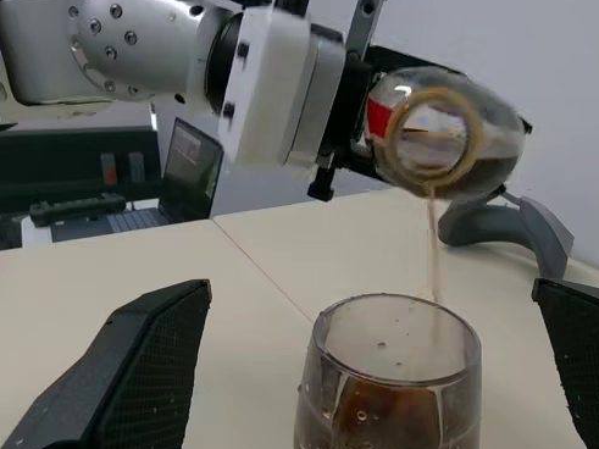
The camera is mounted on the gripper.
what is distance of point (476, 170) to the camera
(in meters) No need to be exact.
Around 0.16m.
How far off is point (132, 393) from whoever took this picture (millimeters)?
Around 65mm.
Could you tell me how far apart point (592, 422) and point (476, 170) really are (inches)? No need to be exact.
Around 4in.
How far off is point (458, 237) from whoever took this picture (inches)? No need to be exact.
Around 23in.
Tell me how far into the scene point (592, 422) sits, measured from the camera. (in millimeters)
Around 77mm.
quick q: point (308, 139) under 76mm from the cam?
No.
